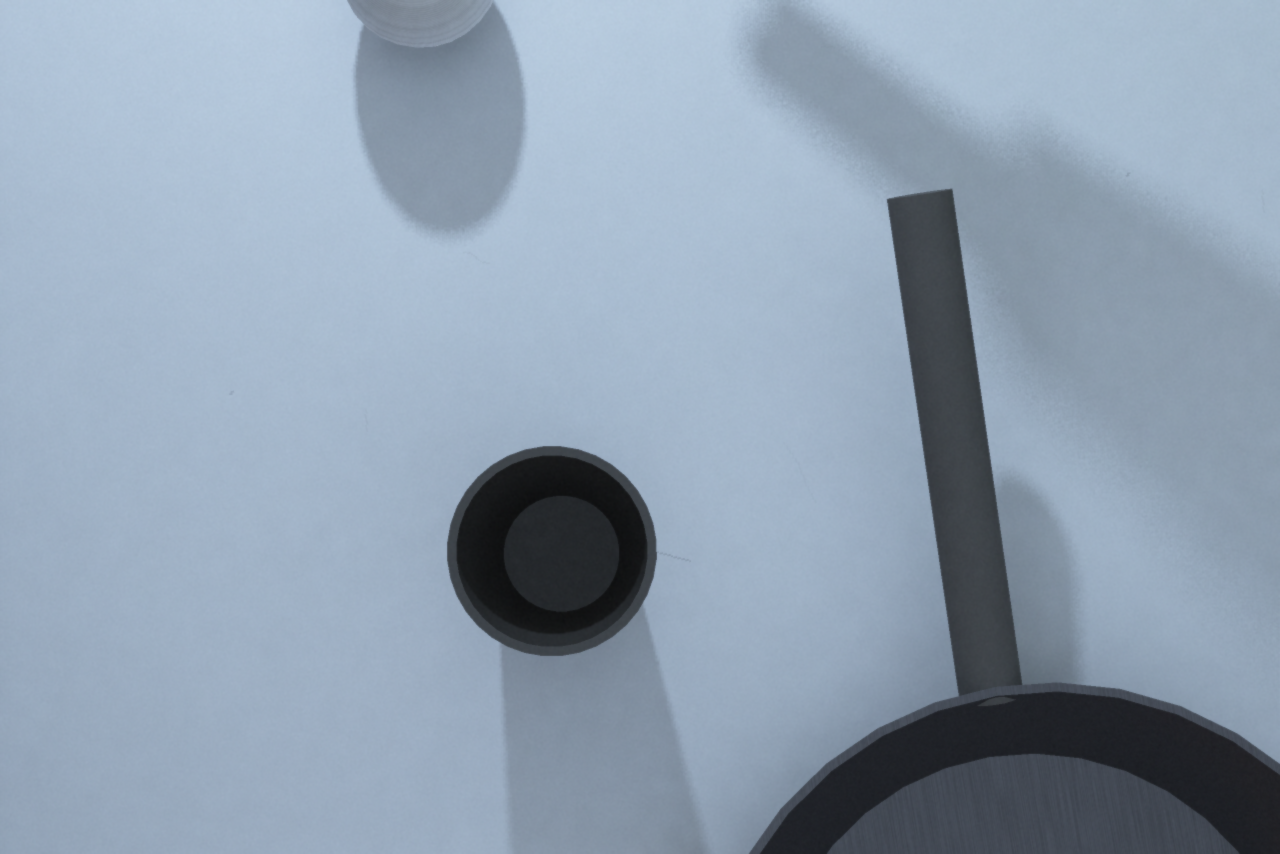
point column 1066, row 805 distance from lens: 29.8 inches
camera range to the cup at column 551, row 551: 30.0 inches
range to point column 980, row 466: 28.0 inches
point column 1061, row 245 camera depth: 30.5 inches
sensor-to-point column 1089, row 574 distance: 30.1 inches
